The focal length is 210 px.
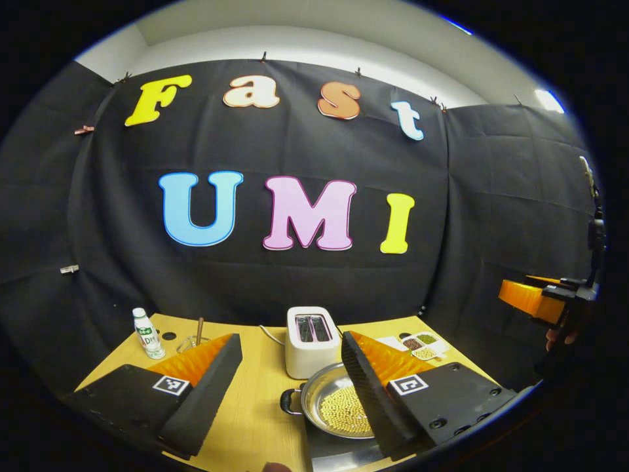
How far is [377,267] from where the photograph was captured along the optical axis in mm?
923

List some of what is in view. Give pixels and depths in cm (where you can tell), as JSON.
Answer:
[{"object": "green label", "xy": [149, 334], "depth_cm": 38.1}, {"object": "square markers", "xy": [170, 385]}, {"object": "pot", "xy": [341, 408]}]

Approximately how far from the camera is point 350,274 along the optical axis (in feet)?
2.932

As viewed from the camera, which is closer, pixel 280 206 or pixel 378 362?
pixel 378 362

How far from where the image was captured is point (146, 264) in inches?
26.03

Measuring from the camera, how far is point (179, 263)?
711 mm

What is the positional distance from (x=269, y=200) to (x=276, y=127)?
35.4cm

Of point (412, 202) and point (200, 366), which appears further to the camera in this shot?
point (412, 202)

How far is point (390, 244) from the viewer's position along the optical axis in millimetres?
922

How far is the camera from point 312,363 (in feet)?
1.409

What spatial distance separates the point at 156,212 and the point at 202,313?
0.522m

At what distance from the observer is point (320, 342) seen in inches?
17.53

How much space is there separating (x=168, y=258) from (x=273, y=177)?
0.564 metres

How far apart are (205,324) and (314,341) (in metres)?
0.491

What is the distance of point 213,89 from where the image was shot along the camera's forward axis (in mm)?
637

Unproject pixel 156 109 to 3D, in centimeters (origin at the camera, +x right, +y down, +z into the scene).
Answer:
(-69.1, -67.6, 57.6)

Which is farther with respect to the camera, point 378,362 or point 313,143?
point 313,143

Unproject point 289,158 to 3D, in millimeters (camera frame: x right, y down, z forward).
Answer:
(-90, -348, 772)
